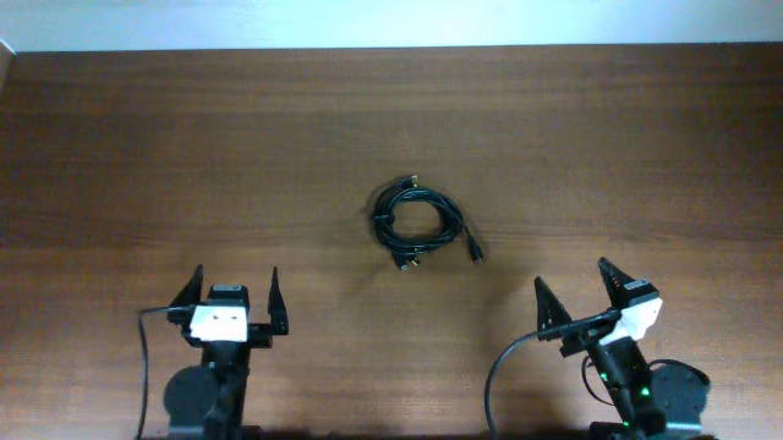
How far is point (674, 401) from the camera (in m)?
0.56
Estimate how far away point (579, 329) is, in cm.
65.4
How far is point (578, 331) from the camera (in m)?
0.66
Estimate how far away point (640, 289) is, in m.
0.69
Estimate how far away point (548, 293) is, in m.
0.69
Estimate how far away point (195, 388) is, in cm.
57.3
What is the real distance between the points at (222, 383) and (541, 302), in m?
0.39
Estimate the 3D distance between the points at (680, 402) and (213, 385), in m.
0.47
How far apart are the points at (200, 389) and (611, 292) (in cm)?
52.1
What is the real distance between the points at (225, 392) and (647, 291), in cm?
51.1
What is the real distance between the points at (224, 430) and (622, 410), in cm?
45.8
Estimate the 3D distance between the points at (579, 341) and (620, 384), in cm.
7.1
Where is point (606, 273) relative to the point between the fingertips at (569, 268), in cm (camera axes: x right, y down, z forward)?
5.1, 0.7, 0.9
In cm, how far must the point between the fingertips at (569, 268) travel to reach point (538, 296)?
5.8
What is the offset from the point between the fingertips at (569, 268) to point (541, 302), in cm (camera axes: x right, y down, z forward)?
-4.2, 4.2, -1.9
